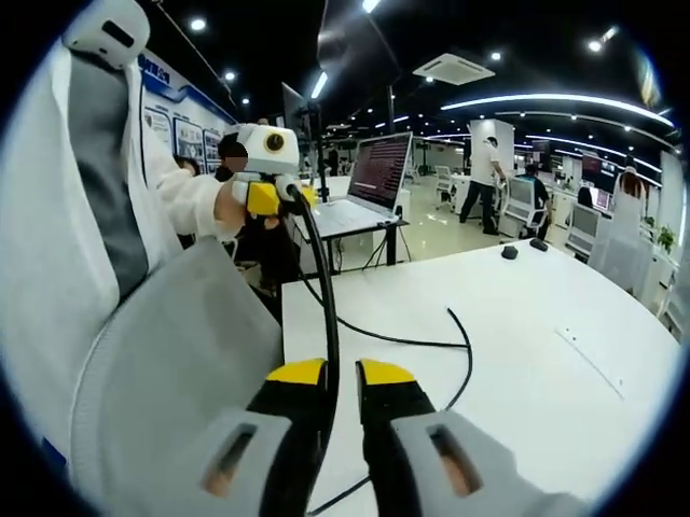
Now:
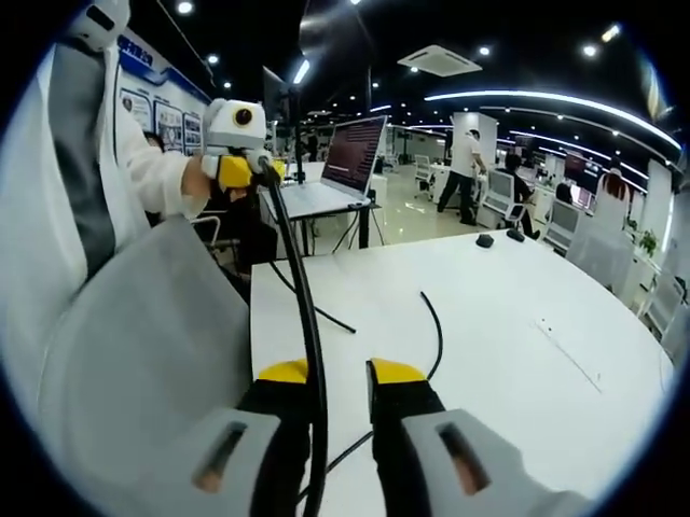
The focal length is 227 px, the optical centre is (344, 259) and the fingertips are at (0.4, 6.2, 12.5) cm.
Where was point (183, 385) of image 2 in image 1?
[217, 403]
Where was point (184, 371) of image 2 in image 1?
[218, 390]
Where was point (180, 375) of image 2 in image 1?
[214, 394]
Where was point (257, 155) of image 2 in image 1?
[286, 182]
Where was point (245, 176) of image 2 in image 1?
[273, 203]
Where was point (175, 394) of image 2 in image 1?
[208, 413]
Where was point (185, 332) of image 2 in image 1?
[219, 351]
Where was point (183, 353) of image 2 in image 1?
[217, 373]
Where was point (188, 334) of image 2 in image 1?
[221, 353]
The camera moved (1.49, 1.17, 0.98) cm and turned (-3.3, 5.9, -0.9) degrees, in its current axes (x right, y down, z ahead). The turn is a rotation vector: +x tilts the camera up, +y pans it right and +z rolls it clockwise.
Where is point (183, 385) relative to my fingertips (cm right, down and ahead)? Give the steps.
Same point in image 1: (217, 403)
Lens distortion: too large to triangulate
Estimated depth: about 20.5 cm
Right of the camera: about -20.8 cm
Down from the camera: about 16.2 cm
From the fingertips = (right, down, depth) - fingertips = (-20.8, 16.2, 20.5) - (0.4, 6.2, 12.5) = (-21.2, 10.0, 8.0) cm
Would the fingertips close on that exact spot? no
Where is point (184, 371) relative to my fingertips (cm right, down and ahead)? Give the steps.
Same point in image 1: (218, 390)
Lens distortion: too large to triangulate
Estimated depth: about 21.9 cm
Right of the camera: about -21.1 cm
Down from the camera: about 14.8 cm
From the fingertips = (right, down, depth) - fingertips = (-21.1, 14.8, 21.9) - (0.4, 6.2, 12.5) = (-21.5, 8.6, 9.4) cm
Would the fingertips close on that exact spot? no
